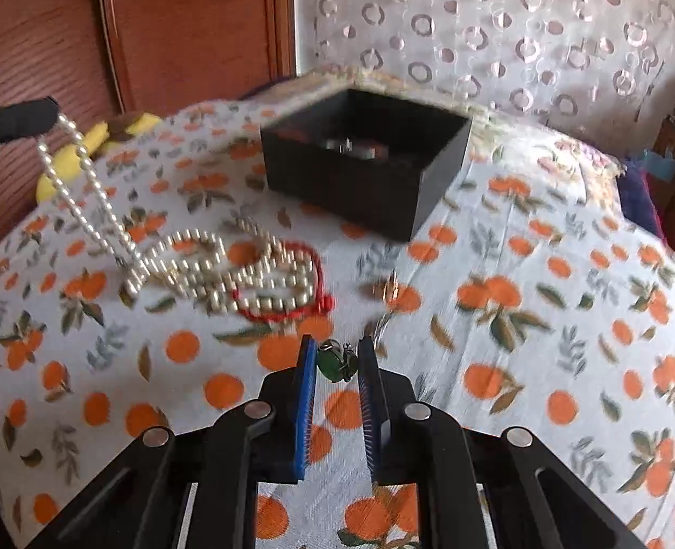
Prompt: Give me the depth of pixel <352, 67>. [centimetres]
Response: 128.1 centimetres

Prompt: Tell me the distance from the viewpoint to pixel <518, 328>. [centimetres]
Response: 17.6 centimetres

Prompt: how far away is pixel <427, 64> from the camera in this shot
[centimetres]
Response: 169.9 centimetres

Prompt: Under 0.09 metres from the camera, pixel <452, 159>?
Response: no

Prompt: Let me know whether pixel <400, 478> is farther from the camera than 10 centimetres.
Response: no

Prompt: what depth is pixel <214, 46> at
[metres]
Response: 0.879 metres

